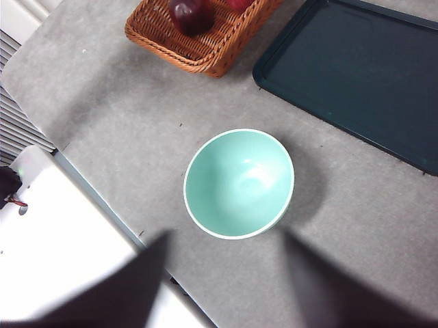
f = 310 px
camera to the bowl @ column 239, row 183 distance pls 36.4 cm
Give me the range from the camera to the plum @ column 192, row 15. 44.3 cm
Please report the left/right offset of the plum @ column 192, row 15 from the gripper. Left: 4.5 cm
how much to nudge the hand left or right for the bowl @ column 239, row 183 Right: 1.7 cm
Give the vertical distance between the gripper's pointing direction and the plum @ column 192, row 15 in the hand-mounted camera view. Up: 10.9 cm
